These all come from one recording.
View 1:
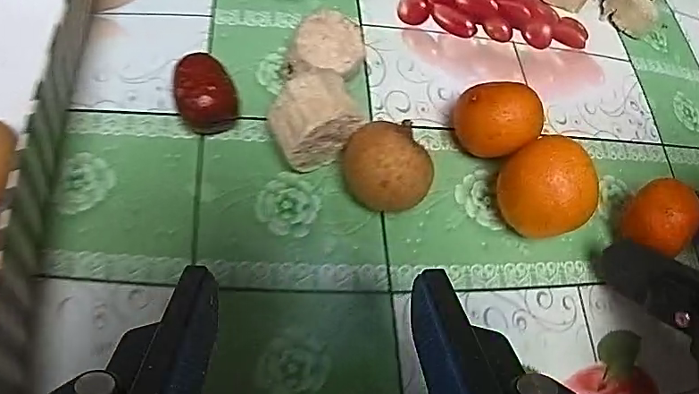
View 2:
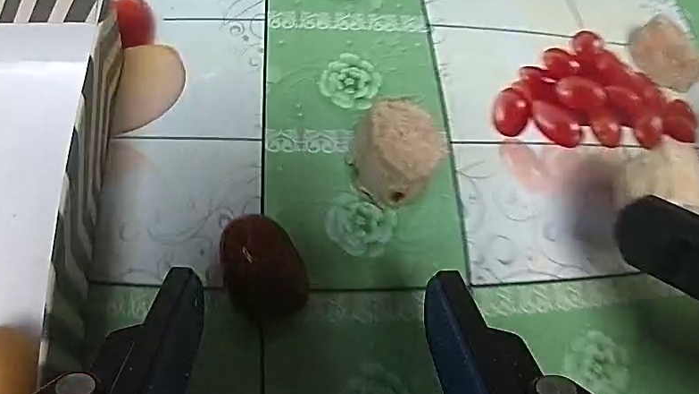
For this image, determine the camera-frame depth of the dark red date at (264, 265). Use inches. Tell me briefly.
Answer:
Approximately 5 inches.
